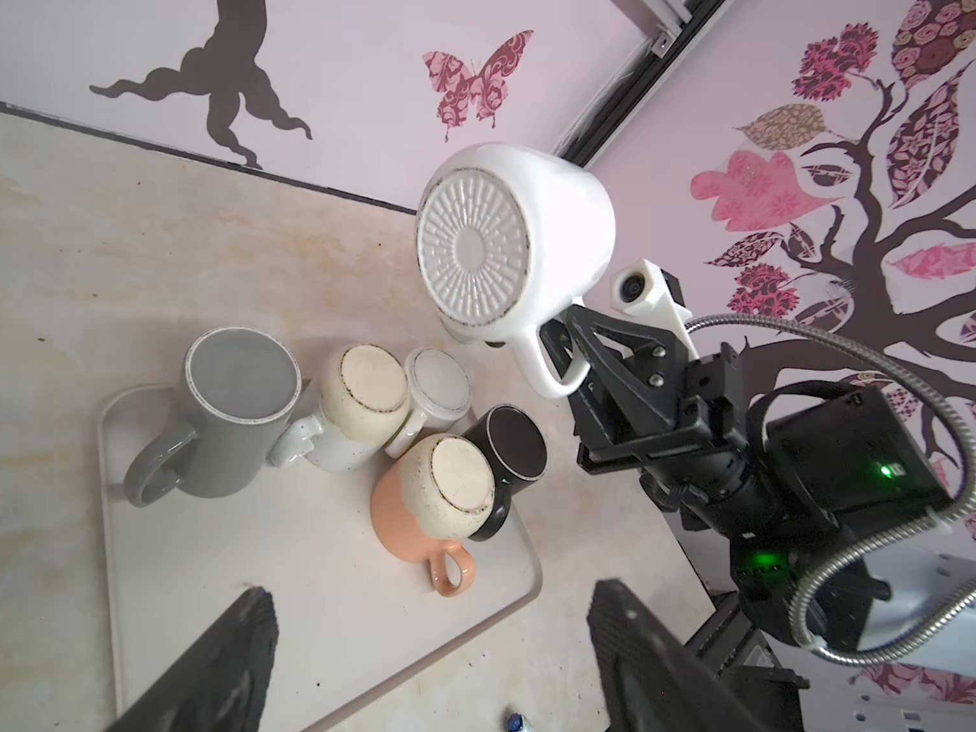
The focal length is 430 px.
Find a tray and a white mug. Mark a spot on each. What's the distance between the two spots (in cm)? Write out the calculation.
Tray: at (284, 536), depth: about 36.1 cm
White mug: at (357, 400), depth: about 35.7 cm
Offset across the image: about 12.4 cm
Depth offset = 36.1 - 35.7 = 0.4 cm
Distance = sqrt(offset across the image^2 + depth offset^2) = sqrt(12.4^2 + 0.4^2) = 12.4 cm
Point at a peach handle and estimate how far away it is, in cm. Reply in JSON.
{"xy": [452, 547], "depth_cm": 38.0}
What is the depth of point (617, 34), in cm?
71.6
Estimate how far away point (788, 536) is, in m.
0.28
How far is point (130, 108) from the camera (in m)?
0.51
